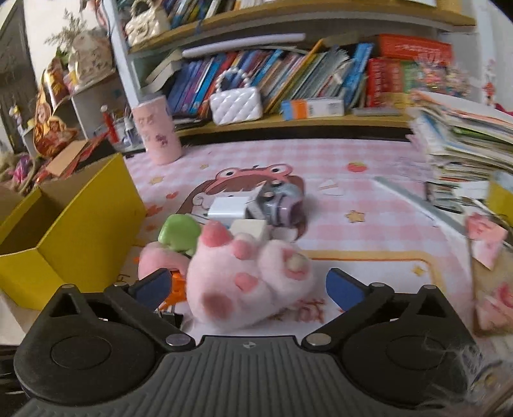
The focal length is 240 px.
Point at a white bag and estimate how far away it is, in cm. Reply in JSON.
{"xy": [237, 105], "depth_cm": 56.5}
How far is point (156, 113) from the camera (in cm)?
50.5
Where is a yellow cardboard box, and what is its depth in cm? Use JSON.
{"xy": [73, 230], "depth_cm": 21.6}
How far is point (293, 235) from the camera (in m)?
0.292
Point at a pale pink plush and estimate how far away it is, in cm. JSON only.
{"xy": [239, 281], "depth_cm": 17.2}
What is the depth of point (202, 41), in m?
0.555
